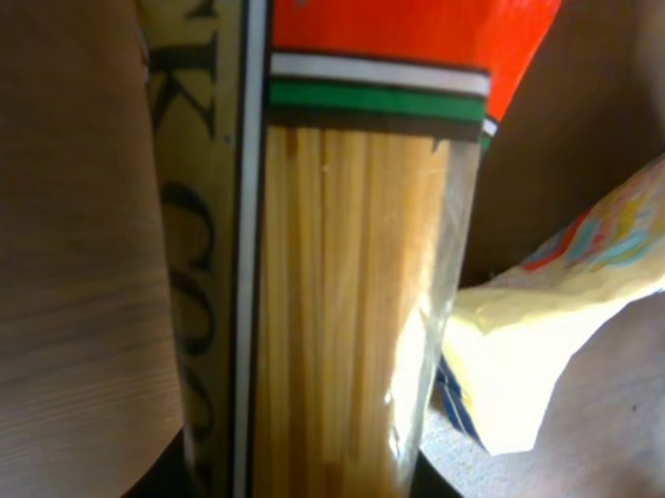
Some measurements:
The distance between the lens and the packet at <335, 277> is 5.5 centimetres.
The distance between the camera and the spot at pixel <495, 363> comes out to 15.1 centimetres.
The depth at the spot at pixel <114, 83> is 11.6 centimetres.
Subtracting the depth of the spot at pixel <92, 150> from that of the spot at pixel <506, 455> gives 13.0 centimetres.
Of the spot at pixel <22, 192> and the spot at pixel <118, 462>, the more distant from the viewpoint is the spot at pixel <118, 462>.
